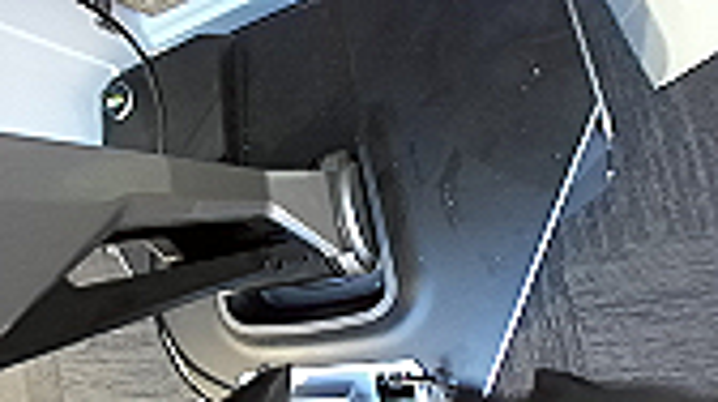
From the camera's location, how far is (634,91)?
1.939 feet

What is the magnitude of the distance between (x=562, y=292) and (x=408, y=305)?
1.261 ft

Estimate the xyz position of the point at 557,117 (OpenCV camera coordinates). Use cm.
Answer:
(20.4, -8.4, 36.5)

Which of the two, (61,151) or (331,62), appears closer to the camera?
(61,151)

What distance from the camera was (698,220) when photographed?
1.853ft

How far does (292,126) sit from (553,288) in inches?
20.08

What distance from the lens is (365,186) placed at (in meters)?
0.383

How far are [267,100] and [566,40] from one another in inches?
14.36

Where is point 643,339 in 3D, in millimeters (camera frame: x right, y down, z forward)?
(467, 216, 591)

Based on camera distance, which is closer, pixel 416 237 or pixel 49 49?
pixel 416 237

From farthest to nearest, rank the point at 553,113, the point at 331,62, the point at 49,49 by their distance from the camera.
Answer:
the point at 49,49 → the point at 331,62 → the point at 553,113

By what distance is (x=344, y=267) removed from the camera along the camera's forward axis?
0.346m

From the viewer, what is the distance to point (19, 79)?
544mm

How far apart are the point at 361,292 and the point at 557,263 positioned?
0.387 metres

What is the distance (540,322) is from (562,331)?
0.034m

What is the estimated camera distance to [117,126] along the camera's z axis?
572 millimetres

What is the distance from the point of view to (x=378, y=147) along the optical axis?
1.397 feet

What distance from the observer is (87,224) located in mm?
146

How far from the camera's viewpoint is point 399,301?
397 millimetres

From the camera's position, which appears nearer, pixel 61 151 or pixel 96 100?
pixel 61 151

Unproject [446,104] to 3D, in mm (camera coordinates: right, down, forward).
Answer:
(105, -107, 404)

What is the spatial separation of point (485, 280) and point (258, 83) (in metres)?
0.400

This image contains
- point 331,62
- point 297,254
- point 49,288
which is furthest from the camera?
point 331,62
